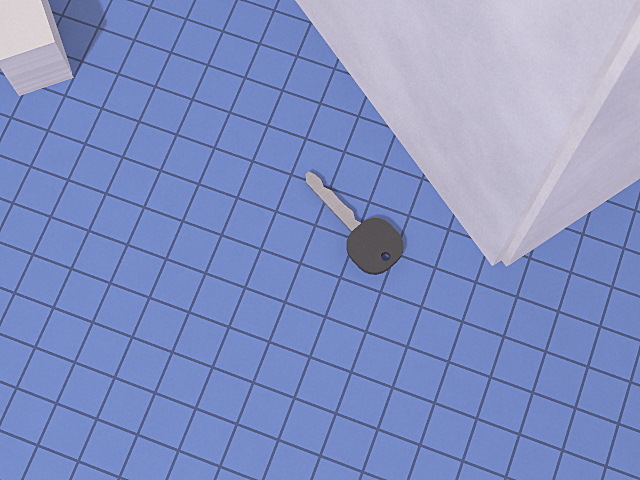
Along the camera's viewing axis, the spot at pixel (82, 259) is 44 cm out.
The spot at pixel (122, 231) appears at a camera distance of 45 cm.
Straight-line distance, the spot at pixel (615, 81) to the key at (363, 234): 18 cm.
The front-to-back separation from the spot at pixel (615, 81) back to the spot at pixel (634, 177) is 17 cm.
